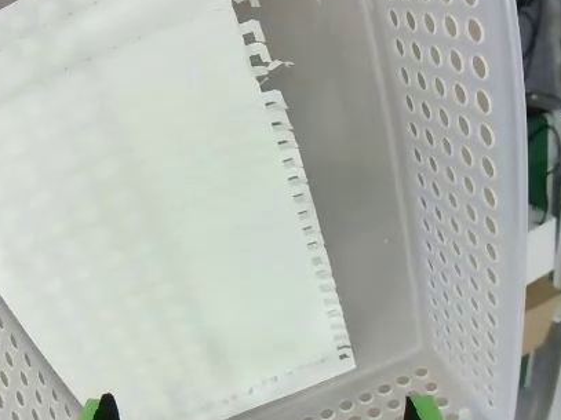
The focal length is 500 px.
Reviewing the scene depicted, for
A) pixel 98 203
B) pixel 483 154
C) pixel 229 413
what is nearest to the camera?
pixel 483 154

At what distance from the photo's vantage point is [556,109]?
1.191 m

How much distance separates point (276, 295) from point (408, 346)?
0.095 meters

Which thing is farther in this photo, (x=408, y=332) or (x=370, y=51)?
(x=408, y=332)

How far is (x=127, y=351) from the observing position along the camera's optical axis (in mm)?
221

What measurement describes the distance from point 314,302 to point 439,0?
15.1 centimetres

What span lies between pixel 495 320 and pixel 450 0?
0.428 ft

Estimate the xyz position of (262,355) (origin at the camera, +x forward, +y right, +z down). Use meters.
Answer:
(0.246, -0.009, 0.074)

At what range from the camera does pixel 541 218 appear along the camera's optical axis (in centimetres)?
115.0

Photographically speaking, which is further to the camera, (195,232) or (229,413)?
(229,413)

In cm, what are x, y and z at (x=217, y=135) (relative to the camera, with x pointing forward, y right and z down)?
(19.4, -2.5, -2.9)

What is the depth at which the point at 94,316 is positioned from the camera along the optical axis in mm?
208

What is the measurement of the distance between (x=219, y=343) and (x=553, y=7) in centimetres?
135.7

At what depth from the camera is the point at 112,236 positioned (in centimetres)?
19.7

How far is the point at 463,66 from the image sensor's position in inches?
6.03

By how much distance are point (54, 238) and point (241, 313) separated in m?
0.093

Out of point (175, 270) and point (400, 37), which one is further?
point (175, 270)

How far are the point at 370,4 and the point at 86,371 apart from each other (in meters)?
0.206

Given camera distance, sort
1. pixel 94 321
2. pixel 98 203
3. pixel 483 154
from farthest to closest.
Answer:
pixel 94 321, pixel 98 203, pixel 483 154

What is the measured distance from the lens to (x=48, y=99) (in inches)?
6.59

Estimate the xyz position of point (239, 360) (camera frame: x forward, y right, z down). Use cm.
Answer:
(24.3, -2.1, 7.5)

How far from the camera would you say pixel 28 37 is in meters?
0.156

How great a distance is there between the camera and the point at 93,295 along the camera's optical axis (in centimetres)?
20.4
